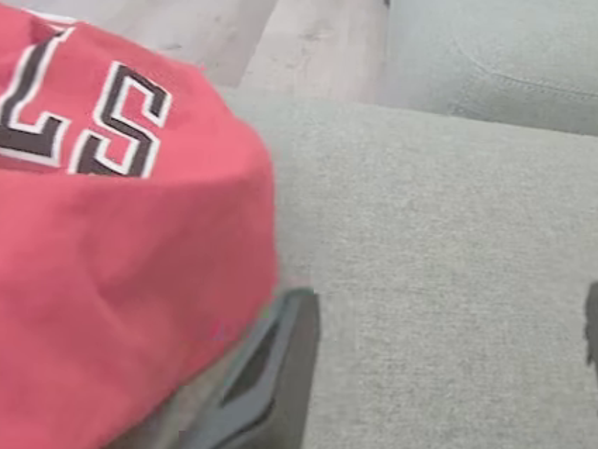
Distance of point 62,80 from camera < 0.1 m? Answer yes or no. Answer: No
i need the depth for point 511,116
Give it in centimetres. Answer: Approx. 62.7 cm
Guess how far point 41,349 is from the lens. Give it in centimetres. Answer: Approx. 17.3 cm
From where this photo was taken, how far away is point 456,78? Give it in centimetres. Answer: Approx. 65.5 cm
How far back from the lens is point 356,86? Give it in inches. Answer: Approx. 54.6 in
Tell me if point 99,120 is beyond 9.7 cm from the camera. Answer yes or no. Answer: Yes
